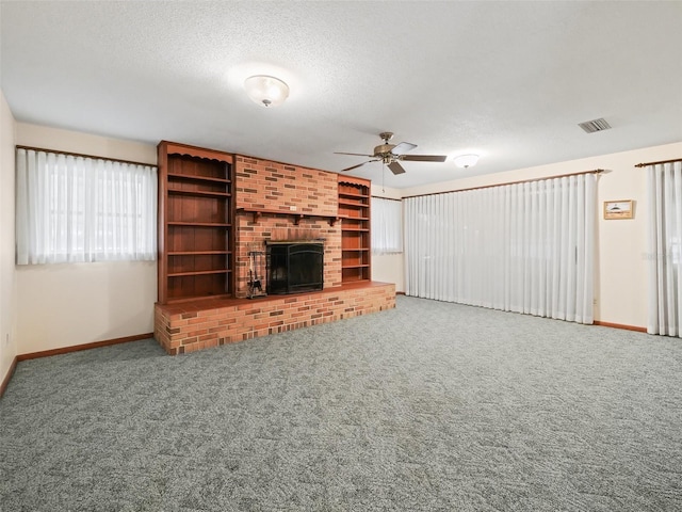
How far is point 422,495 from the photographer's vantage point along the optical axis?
1.55 meters

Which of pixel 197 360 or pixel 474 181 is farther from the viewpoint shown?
pixel 474 181

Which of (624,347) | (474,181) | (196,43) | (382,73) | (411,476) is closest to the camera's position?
(411,476)

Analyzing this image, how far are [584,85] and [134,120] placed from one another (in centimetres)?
426

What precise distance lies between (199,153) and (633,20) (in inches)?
174

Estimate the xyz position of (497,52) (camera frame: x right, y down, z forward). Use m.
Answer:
(1.07, -1.39, 2.19)

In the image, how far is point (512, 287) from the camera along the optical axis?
18.6 ft

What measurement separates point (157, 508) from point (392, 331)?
3347 millimetres

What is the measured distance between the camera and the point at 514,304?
5633 mm

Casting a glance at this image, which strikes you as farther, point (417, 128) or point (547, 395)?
point (417, 128)

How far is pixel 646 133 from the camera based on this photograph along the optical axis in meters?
3.79

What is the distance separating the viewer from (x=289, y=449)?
189cm

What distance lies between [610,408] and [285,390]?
2.48 metres

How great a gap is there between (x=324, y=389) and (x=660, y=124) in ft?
14.8

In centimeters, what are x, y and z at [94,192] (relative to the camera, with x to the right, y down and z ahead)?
(-296, -76, 382)

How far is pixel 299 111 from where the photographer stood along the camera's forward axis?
10.3 ft

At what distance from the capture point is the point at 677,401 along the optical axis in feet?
8.13

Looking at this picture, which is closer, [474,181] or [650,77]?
[650,77]

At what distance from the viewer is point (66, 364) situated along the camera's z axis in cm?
328

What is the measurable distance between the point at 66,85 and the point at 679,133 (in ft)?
21.1

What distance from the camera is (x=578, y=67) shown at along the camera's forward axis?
2369 millimetres

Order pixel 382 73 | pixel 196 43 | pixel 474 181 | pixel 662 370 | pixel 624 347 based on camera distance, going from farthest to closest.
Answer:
1. pixel 474 181
2. pixel 624 347
3. pixel 662 370
4. pixel 382 73
5. pixel 196 43

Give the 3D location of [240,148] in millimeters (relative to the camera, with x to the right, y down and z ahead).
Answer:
(-1397, -1485, 4418)
